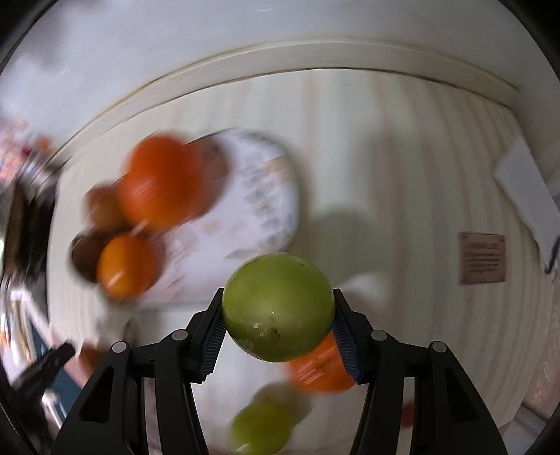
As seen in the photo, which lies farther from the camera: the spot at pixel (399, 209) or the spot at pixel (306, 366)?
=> Of the spot at pixel (399, 209) and the spot at pixel (306, 366), the one farther from the camera is the spot at pixel (399, 209).
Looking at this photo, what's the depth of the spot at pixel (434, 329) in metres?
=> In this image, the depth of the spot at pixel (434, 329) is roughly 0.130 m.
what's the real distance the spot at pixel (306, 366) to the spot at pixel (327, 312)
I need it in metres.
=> A string stretched from the spot at pixel (306, 366) to the spot at pixel (327, 312) would measure 0.060 m.
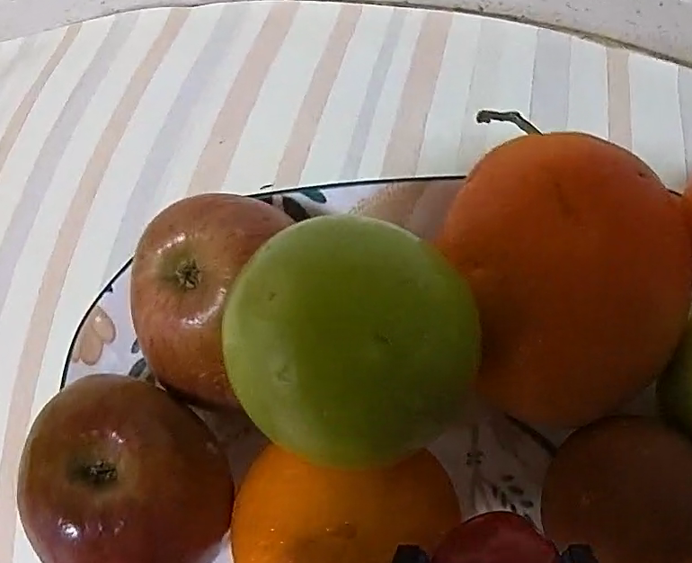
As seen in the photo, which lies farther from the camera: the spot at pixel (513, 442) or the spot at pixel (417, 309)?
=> Of the spot at pixel (513, 442) and the spot at pixel (417, 309), the one farther from the camera is the spot at pixel (513, 442).
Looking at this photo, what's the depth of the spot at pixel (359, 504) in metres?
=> In this image, the depth of the spot at pixel (359, 504) is roughly 0.123 m.
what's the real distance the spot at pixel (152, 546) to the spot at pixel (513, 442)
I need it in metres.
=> A string stretched from the spot at pixel (152, 546) to the spot at pixel (513, 442) would measure 0.120 m.
